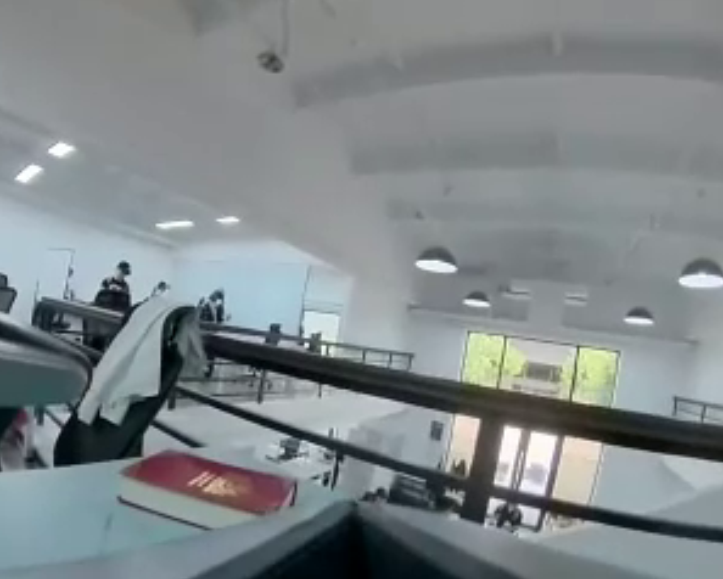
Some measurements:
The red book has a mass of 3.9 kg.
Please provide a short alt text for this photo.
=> View over a railing in a bright, white, two-level interior
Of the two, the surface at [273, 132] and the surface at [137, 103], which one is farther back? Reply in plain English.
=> The surface at [273, 132] is further away.
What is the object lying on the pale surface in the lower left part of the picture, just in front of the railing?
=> It is a thick book with a red cover.
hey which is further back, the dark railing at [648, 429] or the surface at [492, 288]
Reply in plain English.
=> I'd go with the surface at [492, 288].
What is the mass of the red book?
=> The mass of the red book is 3.9 kg.
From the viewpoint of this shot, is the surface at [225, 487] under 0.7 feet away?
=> no
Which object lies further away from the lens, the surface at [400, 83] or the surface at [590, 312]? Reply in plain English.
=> The surface at [590, 312] is the more distant one.
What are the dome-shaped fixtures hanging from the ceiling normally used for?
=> Lighting the room
